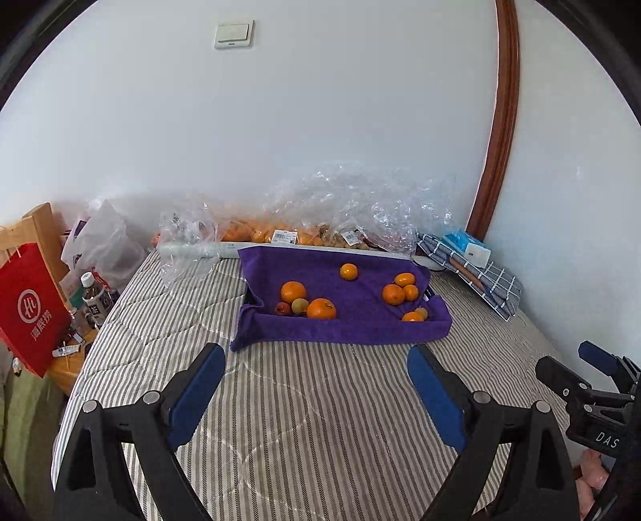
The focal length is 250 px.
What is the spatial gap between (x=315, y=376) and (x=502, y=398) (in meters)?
0.292

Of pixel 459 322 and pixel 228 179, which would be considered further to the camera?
pixel 228 179

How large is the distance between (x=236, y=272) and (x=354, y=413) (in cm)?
33.5

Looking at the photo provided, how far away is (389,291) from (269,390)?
260mm

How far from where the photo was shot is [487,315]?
1.440 feet

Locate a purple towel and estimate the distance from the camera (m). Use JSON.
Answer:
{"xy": [361, 329], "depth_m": 0.332}

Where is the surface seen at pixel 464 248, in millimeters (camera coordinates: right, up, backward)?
(381, 73, -550)

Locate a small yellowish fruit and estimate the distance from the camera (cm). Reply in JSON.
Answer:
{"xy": [422, 311], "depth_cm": 38.0}

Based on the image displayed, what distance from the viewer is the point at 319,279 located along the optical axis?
46.2cm

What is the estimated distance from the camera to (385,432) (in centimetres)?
22.8

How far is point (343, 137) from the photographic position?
53.6cm

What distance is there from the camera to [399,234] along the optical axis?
554mm

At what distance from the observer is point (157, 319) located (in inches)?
12.69

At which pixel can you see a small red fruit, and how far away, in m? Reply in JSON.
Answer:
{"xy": [283, 307], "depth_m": 0.356}

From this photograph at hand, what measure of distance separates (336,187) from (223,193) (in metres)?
0.286

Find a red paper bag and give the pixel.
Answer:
[32,313]

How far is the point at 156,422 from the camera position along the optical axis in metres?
0.055

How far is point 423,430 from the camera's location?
228 millimetres

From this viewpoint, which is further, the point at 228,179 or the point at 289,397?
the point at 228,179

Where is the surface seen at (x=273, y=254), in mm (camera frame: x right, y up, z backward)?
(-85, 44, -475)

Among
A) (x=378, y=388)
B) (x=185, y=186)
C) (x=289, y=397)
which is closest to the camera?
(x=289, y=397)
